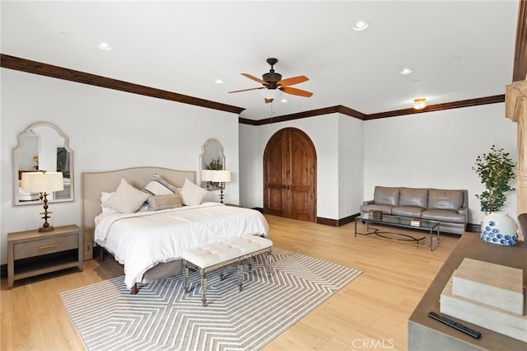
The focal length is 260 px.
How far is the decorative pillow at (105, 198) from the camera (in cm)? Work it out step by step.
Endpoints: (107, 191), (108, 213)
True size ≈ 33.9 cm
Apparent size = √((108 − 107)² + (213 − 191)²) = 22 px
Distance from the camera = focal length × true size ÷ apparent size = 260 × 33.9 ÷ 22 = 400.6 cm
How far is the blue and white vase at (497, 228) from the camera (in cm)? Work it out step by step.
Endpoints: (480, 230), (517, 230)
True size ≈ 22.1 cm
Apparent size = 517 − 480 = 37 px
Distance from the camera = focal length × true size ÷ apparent size = 260 × 22.1 ÷ 37 = 155.3 cm
